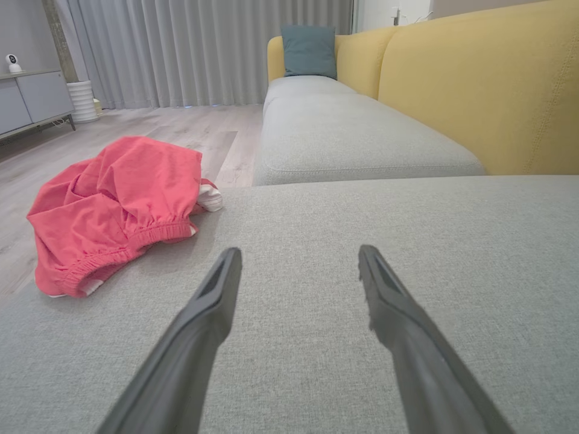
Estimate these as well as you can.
- At what distance from the camera does the garment @ x=115, y=207 appear? Report lengths in m. Return JSON.
- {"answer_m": 0.33}
- At what distance from the camera does the spot at x=202, y=85 appear? Report lengths in m. Return JSON.
- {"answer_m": 3.55}
- At what distance from the camera does the spot at x=311, y=323 appear? Report lengths in m. Return JSON.
- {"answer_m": 0.23}
- At what distance from the camera does the spot at x=292, y=275 appear? Report lengths in m. Return JSON.
- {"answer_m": 0.28}
- At what distance from the camera does the spot at x=91, y=319 appear? Report lengths in m. Return JSON.
- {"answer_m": 0.25}
